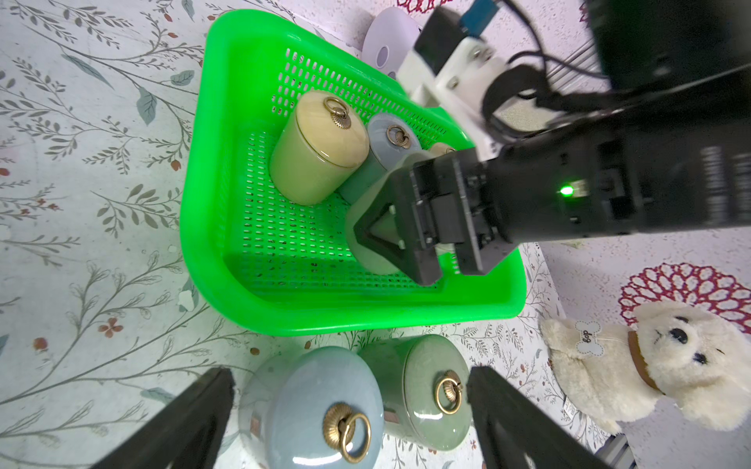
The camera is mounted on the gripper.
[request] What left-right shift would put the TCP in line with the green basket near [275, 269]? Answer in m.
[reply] 0.080 m to the left.
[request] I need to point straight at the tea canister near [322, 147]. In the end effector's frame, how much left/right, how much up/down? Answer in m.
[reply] 0.030 m to the left, then 0.046 m up.
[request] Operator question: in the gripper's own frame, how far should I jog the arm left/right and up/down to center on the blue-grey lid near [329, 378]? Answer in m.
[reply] 0.017 m to the left, then 0.061 m down.
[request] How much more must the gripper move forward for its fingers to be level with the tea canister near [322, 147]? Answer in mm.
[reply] 172 mm.
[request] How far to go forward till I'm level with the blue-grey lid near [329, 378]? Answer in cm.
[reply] 4.5 cm.
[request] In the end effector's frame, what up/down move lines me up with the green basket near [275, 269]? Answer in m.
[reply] 0.058 m down.
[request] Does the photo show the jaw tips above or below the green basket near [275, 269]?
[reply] Below.
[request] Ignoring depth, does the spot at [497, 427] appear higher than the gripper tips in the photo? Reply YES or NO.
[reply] NO.
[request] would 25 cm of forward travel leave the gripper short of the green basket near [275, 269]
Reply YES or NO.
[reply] NO.
